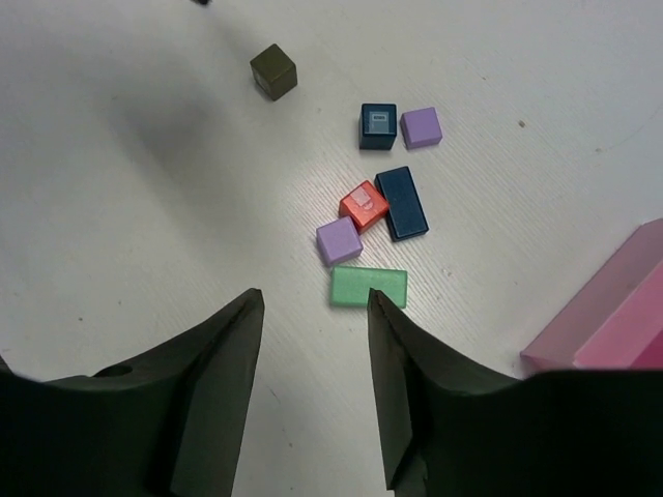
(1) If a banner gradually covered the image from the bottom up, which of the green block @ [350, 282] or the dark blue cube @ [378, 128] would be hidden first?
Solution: the green block
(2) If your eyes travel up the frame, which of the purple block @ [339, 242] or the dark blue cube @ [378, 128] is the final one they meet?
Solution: the dark blue cube
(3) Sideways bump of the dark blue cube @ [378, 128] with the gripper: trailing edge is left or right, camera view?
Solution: left
